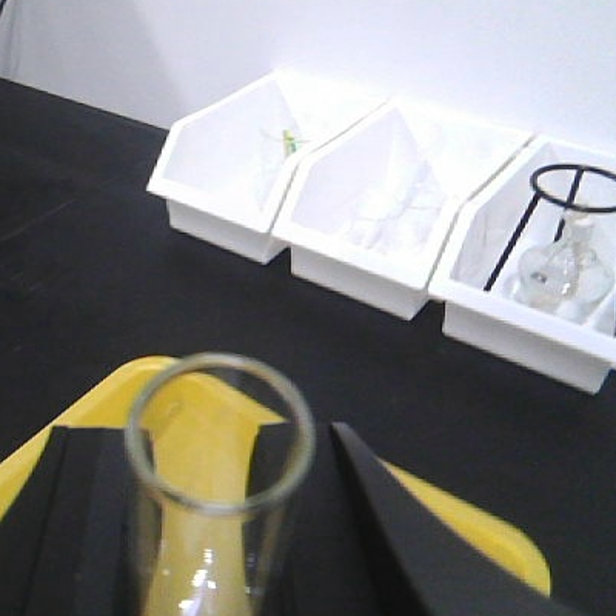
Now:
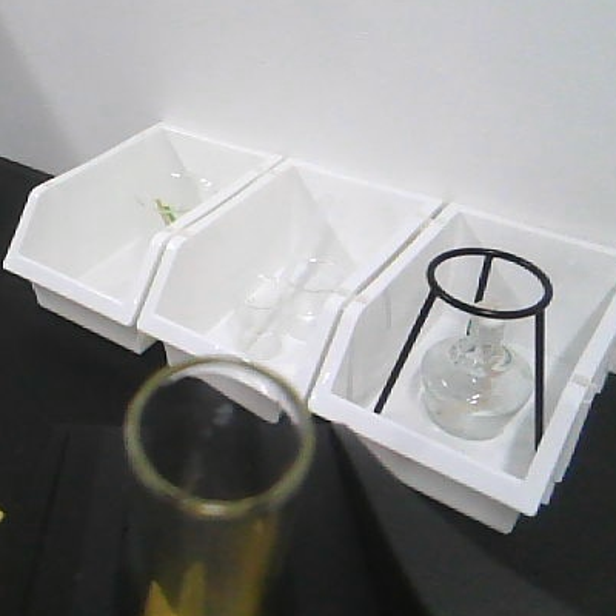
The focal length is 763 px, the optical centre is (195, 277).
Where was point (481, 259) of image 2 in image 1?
[573, 173]
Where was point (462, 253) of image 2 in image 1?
[558, 167]
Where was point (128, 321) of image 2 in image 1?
[264, 228]
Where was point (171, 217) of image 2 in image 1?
[294, 147]
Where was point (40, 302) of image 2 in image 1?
[173, 223]
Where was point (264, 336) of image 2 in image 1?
[372, 250]
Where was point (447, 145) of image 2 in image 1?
[538, 84]
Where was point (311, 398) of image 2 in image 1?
[432, 281]
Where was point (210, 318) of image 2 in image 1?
[326, 233]
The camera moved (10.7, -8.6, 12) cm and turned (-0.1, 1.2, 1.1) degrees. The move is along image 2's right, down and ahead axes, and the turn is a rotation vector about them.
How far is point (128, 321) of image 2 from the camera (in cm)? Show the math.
Same point in image 1: (264, 228)
Lens distortion: small
With the camera's turn undone = (264, 228) rotated by (0.1, -1.2, -1.1) degrees = (247, 226)
Disparity in x = 247 − 128 = 119 px
Pixels from centre = 247 − 195 = 52 px
Depth = (focal length × move right − pixels from centre × move ahead) ÷ disparity = (763 × 10.7 − 52 × 12) ÷ 119 = (8164.1 − 624) ÷ 119 = 7540.1 ÷ 119 = 63.4 cm
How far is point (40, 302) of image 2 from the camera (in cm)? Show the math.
Same point in image 1: (173, 223)
Lens distortion: small
With the camera's turn undone = (173, 223) rotated by (0.1, -1.2, -1.1) degrees = (156, 222)
Disparity in x = 156 − 40 = 116 px
Pixels from centre = 156 − 195 = -39 px
Depth = (focal length × move right − pixels from centre × move ahead) ÷ disparity = (763 × 10.7 − (-39) × 12) ÷ 116 = (8164.1 − (-468)) ÷ 116 = 8632.1 ÷ 116 = 74.4 cm
